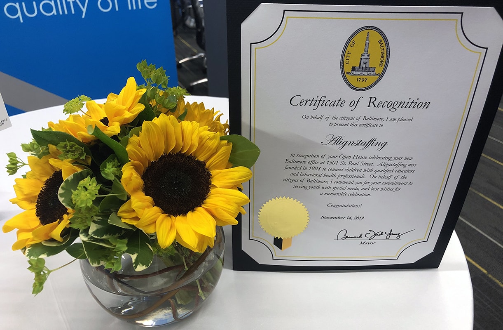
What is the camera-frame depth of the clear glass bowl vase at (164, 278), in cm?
44.6
